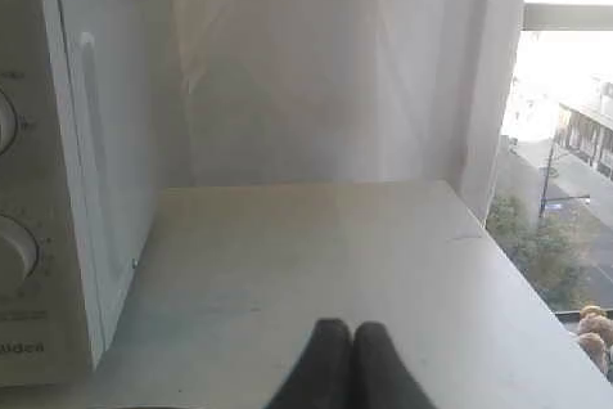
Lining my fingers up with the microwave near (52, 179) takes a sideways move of 16 centimeters to the left.
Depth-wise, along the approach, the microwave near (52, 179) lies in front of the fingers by 23 centimeters.
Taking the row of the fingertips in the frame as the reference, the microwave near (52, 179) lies above it.
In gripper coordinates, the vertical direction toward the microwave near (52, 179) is down.
